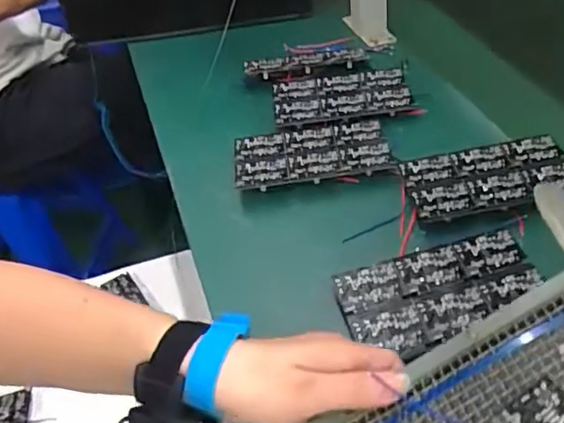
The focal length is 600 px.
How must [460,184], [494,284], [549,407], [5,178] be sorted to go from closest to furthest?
[549,407]
[494,284]
[460,184]
[5,178]

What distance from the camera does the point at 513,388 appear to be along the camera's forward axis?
325mm

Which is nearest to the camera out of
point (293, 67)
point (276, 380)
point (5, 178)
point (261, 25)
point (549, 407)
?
point (549, 407)

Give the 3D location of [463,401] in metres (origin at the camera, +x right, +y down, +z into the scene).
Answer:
(0.103, 0.108, 0.331)

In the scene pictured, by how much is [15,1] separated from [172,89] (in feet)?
0.741

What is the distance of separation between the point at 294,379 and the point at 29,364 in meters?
0.196

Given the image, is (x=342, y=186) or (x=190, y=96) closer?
(x=342, y=186)

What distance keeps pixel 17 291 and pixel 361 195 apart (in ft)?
0.995

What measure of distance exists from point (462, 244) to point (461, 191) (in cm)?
6.2

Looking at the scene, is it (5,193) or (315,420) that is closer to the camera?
(315,420)

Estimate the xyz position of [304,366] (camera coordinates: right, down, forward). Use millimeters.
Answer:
(13, 91, 349)

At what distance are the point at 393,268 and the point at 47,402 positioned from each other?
60.6cm

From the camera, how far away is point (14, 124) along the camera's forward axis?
108.2cm

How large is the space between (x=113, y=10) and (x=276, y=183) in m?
0.524

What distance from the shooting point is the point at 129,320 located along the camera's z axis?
0.393m

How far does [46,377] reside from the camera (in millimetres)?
425

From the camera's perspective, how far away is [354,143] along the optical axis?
1.964 ft

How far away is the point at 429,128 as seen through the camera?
620 mm

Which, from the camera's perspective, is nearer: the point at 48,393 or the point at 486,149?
the point at 486,149

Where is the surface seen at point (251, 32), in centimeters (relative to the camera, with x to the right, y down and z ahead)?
(-4.2, -25.2, 85.5)

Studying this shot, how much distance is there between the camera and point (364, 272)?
47.7 centimetres

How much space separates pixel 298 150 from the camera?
1.980 feet

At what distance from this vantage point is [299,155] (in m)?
0.596
